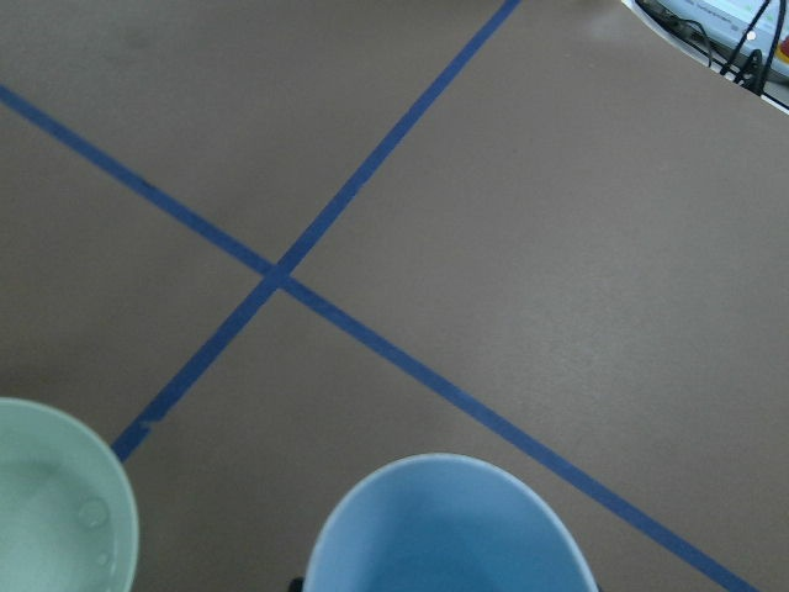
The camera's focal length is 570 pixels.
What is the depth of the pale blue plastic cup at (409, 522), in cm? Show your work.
Actual size ≈ 6.6 cm
Endpoints: (326, 522), (561, 522)
Size in pixels = 561 - 326 = 235 px
Distance = focal length * actual size / size in pixels = 570 * 6.6 / 235 = 16.0 cm
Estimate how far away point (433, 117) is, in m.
0.42
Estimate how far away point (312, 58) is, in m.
0.42
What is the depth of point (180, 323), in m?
0.31
